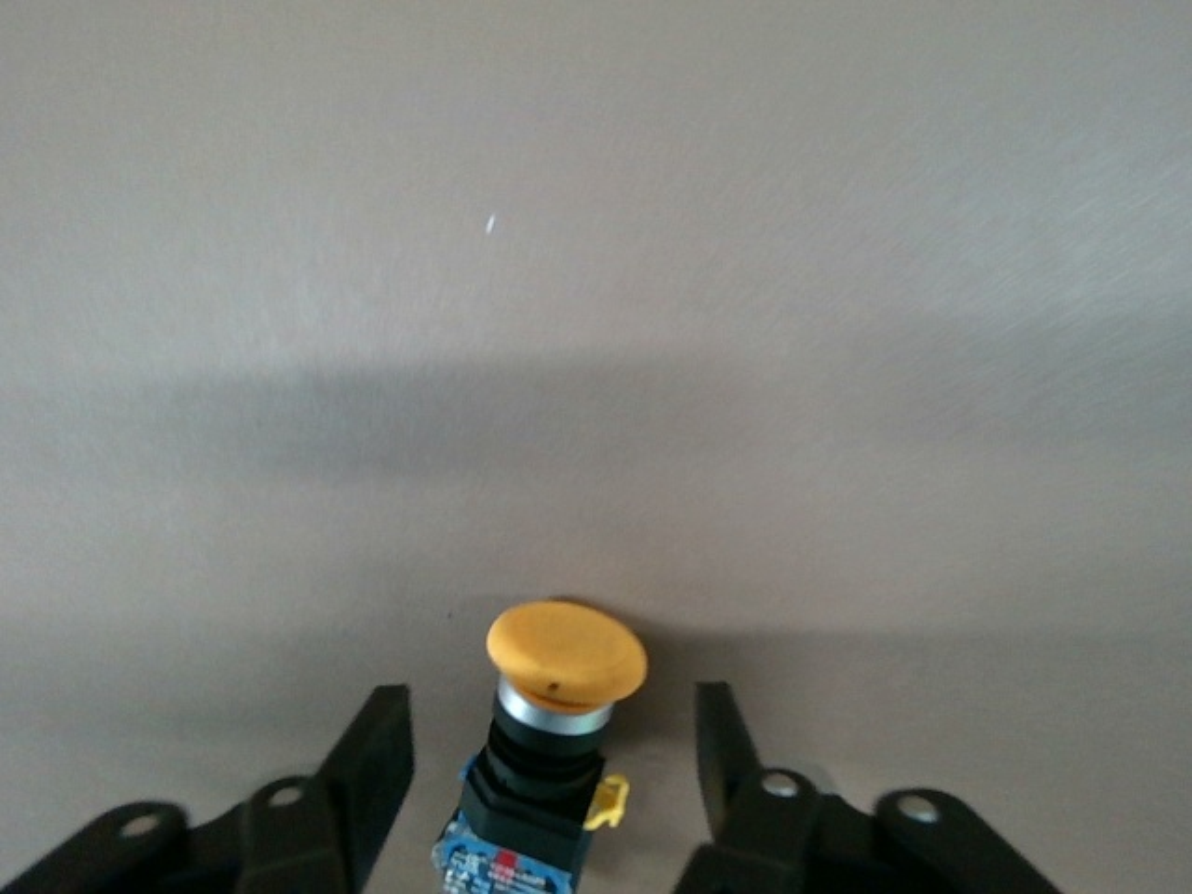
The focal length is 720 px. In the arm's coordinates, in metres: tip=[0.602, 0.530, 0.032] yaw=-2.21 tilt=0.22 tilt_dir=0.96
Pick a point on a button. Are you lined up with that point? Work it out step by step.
Button: at (565, 650)
Spot straight below the gripper: (553, 712)
Gap right in the picture ≈ 0.002 m
Gap up in the picture ≈ 0.013 m
Picture right, in the arm's axes = (cos(yaw), sin(yaw)) = (cos(-2.21), sin(-2.21)) = (-0.597, -0.803)
Picture up, in the arm's axes = (-sin(yaw), cos(yaw)) = (0.803, -0.597)
Move = gap right · picture right + gap up · picture up = 0.002 · (-0.597, -0.803) + 0.013 · (0.803, -0.597) = (0.009, -0.009) m
Target = tip + move = (0.602, 0.530) + (0.009, -0.009) = (0.611, 0.521) m
Length of the move = √(0.009² + (-0.009)²) = 0.013 m
Lined up (within 0.02 m)? 0.013 < 0.02, so yes
